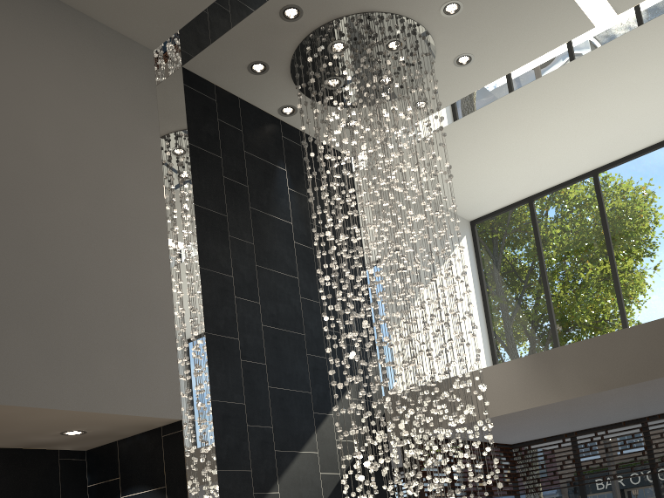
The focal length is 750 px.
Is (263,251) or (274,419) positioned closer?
(274,419)

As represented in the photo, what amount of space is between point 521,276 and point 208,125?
4782 millimetres

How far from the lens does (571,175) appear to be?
9.69 meters

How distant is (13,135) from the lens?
539cm

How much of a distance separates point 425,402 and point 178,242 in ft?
7.70

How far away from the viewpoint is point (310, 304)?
23.7 feet

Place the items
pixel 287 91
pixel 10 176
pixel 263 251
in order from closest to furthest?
pixel 10 176, pixel 263 251, pixel 287 91

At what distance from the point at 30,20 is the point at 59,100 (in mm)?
585

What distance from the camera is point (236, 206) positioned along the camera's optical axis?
691 cm

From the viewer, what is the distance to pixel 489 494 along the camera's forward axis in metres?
8.43

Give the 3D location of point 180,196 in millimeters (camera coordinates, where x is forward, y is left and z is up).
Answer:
(6405, 1235, 403)

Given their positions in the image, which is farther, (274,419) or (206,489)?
(274,419)

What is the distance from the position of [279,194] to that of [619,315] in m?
4.36

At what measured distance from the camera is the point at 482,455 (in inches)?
338

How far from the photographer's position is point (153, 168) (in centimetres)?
628

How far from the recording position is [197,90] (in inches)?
278

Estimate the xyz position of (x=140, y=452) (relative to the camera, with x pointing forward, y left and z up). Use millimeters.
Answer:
(5787, 1513, -1584)

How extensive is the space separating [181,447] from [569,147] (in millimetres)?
5868

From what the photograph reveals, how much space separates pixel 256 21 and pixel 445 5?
1546 millimetres

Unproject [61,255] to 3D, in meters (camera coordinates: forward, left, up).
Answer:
(5.30, 1.85, -0.06)

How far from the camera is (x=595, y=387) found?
257 inches

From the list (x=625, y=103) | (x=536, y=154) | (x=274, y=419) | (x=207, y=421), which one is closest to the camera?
(x=207, y=421)

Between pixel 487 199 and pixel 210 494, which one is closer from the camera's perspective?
pixel 210 494
